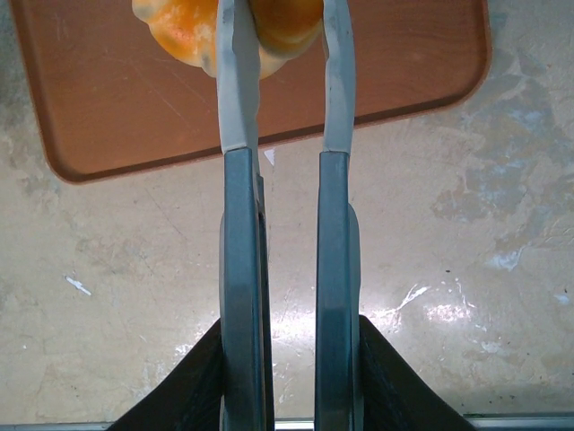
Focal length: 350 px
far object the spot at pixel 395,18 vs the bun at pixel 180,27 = the spot at pixel 395,18
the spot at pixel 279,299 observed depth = 0.304 m
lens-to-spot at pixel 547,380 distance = 0.262 m
